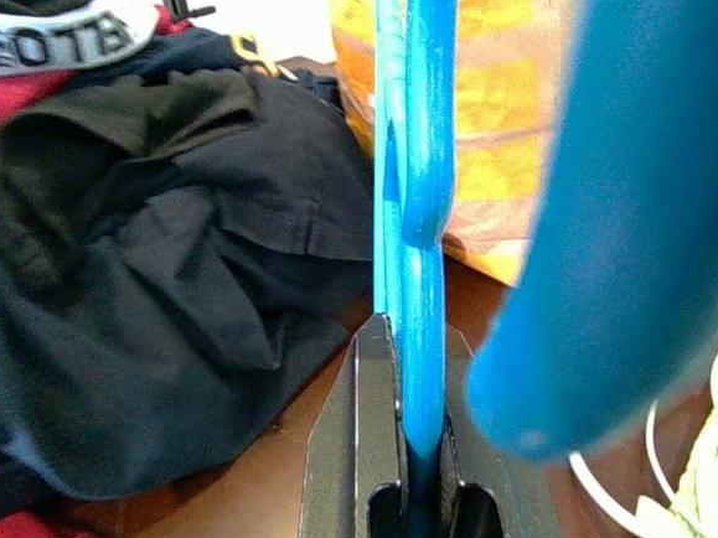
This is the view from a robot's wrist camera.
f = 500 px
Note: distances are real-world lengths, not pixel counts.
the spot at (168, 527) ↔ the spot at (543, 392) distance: 27.0 cm
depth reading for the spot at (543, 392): 6.1 cm
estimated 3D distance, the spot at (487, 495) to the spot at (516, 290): 2.6 cm
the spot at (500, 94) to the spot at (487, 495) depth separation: 19.6 cm
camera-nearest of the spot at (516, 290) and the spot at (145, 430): The spot at (516, 290)
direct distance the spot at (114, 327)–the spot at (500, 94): 23.7 cm
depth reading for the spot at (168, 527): 26.6 cm
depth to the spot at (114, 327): 25.8 cm
